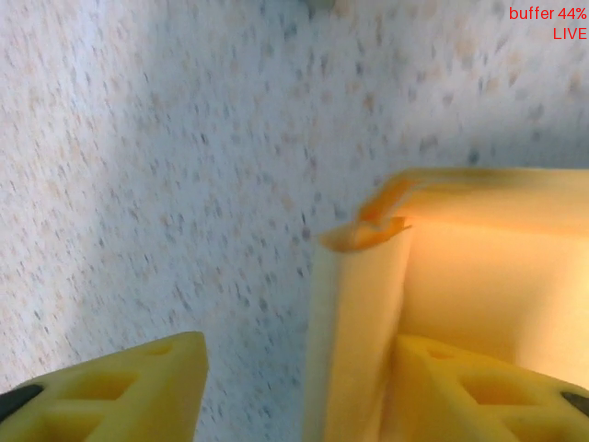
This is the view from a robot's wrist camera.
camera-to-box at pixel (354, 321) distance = 8 cm.
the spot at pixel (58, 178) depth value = 17 cm.
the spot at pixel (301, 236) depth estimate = 11 cm.
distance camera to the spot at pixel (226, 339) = 13 cm.
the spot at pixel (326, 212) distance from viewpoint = 10 cm.
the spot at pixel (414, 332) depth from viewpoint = 9 cm.
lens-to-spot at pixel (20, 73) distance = 18 cm.
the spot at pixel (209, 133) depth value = 12 cm.
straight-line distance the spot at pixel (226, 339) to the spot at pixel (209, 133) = 7 cm.
